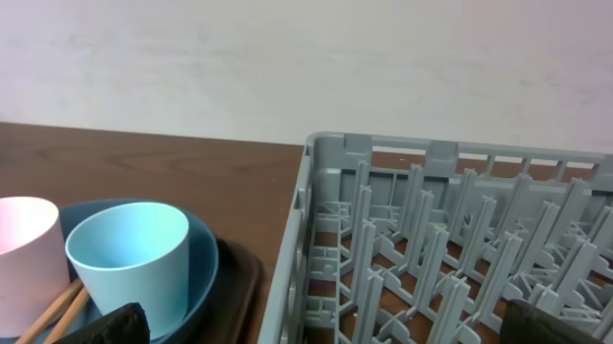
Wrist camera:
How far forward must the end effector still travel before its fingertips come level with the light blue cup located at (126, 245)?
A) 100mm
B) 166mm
B)
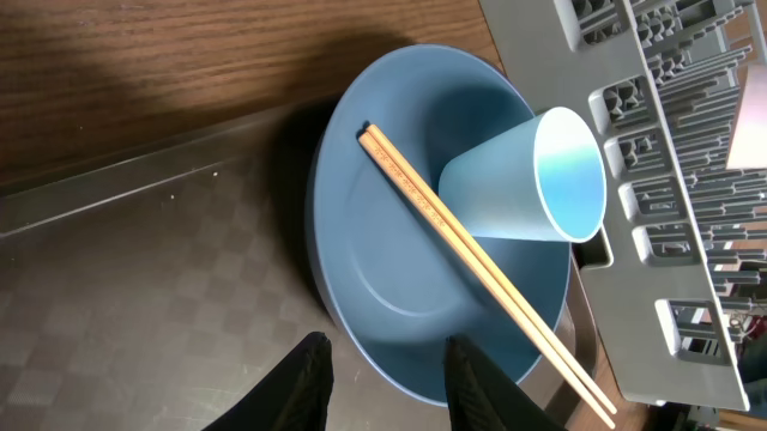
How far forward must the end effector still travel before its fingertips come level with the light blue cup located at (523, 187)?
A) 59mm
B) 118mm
B)
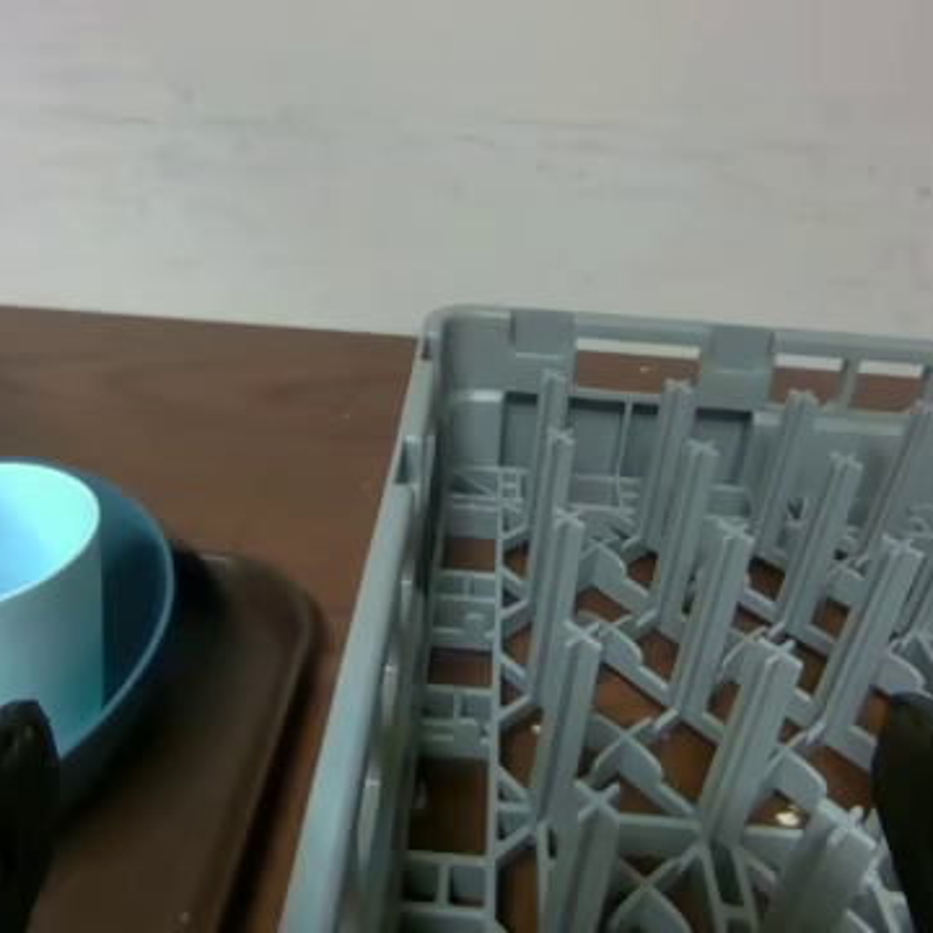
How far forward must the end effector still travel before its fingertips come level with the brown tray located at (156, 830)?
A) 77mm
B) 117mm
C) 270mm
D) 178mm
B)
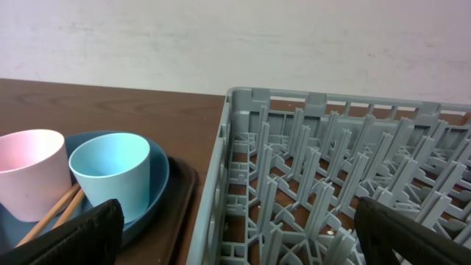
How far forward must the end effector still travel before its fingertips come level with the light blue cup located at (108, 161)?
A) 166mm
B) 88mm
A)
